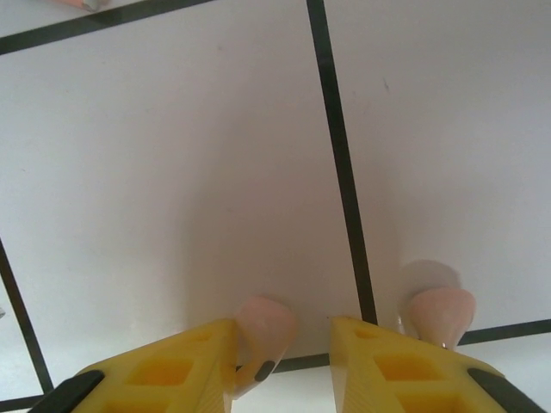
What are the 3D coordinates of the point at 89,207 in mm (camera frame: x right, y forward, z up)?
(-51, 92, 1)

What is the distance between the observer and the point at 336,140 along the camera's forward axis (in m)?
0.085

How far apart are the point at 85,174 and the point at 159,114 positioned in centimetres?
2.6

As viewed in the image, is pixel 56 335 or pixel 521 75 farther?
pixel 56 335

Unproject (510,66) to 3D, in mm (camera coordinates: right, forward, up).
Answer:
(56, 79, 34)

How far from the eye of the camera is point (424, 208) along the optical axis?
0.087 m

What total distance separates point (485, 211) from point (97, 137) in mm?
102

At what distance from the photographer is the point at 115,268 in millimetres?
95

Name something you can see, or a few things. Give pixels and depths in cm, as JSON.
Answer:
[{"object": "pink earbud", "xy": [263, 331], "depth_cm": 9.1}]

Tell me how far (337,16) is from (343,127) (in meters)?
0.026

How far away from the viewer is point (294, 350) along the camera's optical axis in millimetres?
97

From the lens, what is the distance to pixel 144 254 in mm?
94

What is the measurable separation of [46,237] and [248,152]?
0.203 feet

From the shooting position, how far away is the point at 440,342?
0.268 feet

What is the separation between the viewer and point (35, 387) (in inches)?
4.10

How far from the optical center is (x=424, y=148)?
84 millimetres
